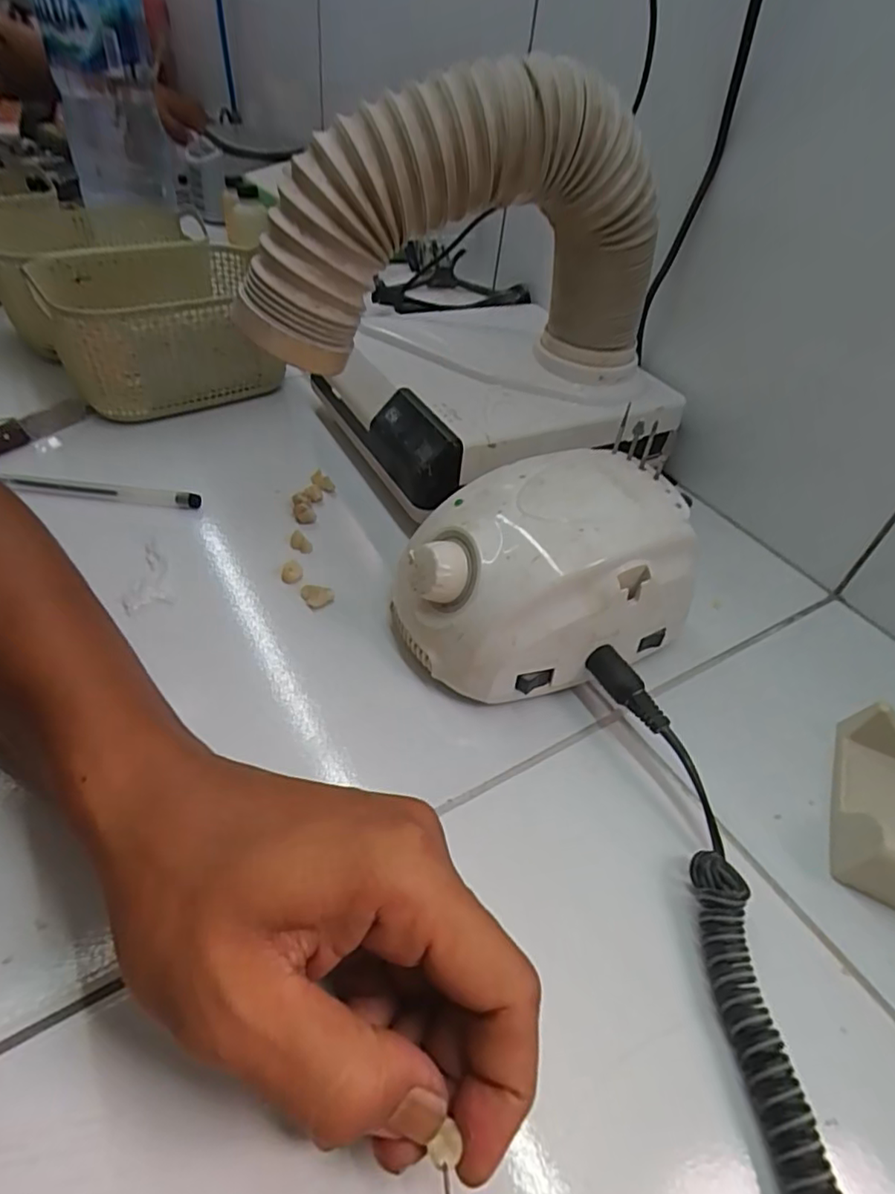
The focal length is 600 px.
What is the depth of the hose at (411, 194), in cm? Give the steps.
Edge pixels: (267, 220), (658, 220)
Real size ≈ 21.3 cm
Size in the image = 658 - 267 = 391 px
Distance from the camera = focal length * real size / size in the image = 600 * 21.3 / 391 = 32.7 cm
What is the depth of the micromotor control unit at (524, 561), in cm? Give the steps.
Edge pixels: (395, 574), (694, 574)
Real size ≈ 15.3 cm
Size in the image = 694 - 395 = 299 px
Distance from the camera = focal length * real size / size in the image = 600 * 15.3 / 299 = 30.7 cm
